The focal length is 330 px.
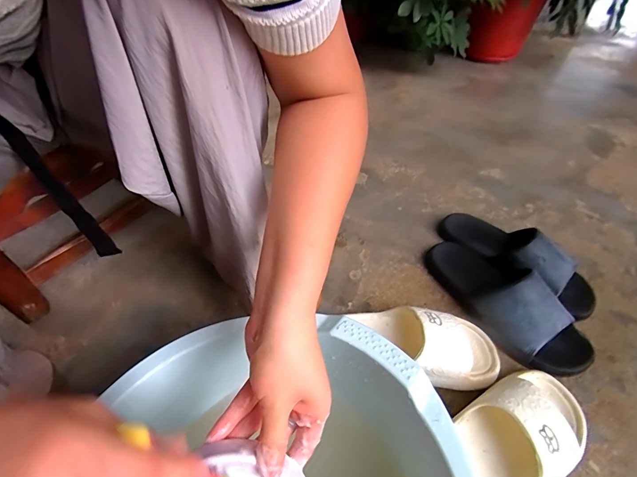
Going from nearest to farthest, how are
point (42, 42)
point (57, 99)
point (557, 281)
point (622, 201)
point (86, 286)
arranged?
point (42, 42) < point (57, 99) < point (557, 281) < point (86, 286) < point (622, 201)

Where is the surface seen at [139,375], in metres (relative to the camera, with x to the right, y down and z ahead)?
(-0.174, 0.133, 0.317)

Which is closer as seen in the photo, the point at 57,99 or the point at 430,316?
the point at 57,99

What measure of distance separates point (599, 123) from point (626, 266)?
0.580 meters

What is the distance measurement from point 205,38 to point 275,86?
0.098 meters

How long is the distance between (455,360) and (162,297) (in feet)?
1.539

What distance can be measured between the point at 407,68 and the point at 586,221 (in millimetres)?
842

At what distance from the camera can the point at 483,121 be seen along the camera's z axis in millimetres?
998

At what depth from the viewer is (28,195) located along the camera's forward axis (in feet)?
1.534

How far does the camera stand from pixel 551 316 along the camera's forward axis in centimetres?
45.5

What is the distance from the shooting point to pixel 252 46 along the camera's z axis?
242 millimetres

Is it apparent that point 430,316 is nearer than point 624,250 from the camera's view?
Yes

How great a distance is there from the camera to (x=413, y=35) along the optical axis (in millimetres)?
1048

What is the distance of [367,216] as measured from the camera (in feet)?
2.227

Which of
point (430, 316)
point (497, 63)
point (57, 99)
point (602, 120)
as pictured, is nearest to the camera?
point (57, 99)

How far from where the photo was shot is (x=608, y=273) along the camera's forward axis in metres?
0.576

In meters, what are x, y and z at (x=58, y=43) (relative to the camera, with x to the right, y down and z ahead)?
(-0.197, -0.148, 0.247)

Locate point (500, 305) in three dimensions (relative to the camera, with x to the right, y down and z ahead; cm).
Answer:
(26.2, 9.6, 47.2)

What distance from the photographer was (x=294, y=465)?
0.263m

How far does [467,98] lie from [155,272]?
1111 millimetres

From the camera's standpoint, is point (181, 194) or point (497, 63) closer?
point (181, 194)

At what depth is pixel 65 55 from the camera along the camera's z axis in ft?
0.834

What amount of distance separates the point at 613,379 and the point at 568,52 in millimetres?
1558
